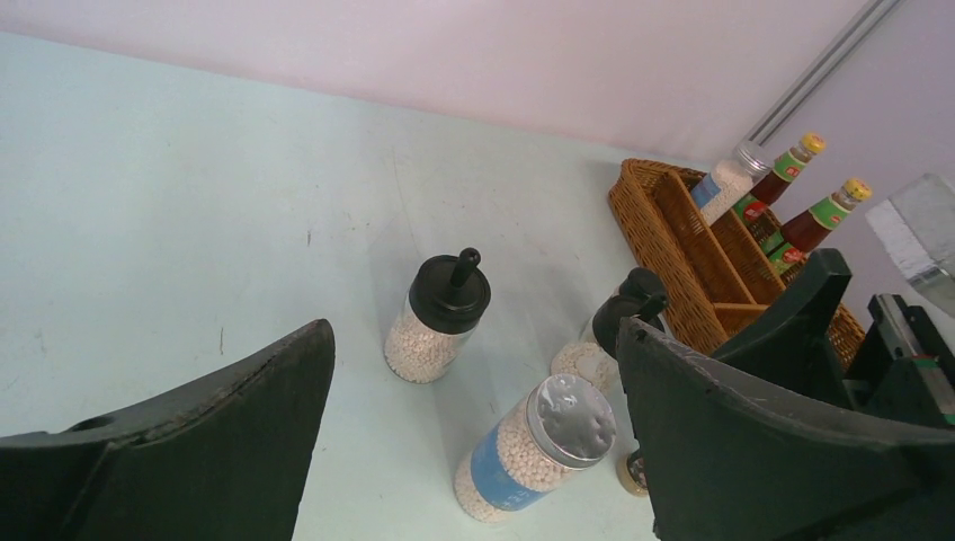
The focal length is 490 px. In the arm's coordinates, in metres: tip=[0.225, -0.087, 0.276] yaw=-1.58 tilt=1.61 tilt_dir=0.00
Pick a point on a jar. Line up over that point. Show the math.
Jar: at (552, 436)
Spot straight below the gripper: (341, 539)
Gap right in the picture ≈ 0.095 m
Gap up in the picture ≈ 0.031 m
Picture right, in the arm's axes = (cos(yaw), sin(yaw)) = (cos(-1.58), sin(-1.58)) = (-0.009, -1.000)
Picture up, in the arm's axes = (-sin(yaw), cos(yaw)) = (1.000, -0.009)
Move = gap right × picture right + gap up × picture up = 0.095 × (-0.009, -1.000) + 0.031 × (1.000, -0.009) = (0.030, -0.095) m
Goal = tip + move = (0.225, -0.087) + (0.030, -0.095) = (0.255, -0.182) m
Distance to move = √(0.030² + (-0.095)²) = 0.100 m
Lined up to begin with (within 0.02 m)? 0.100 ≥ 0.02, so no
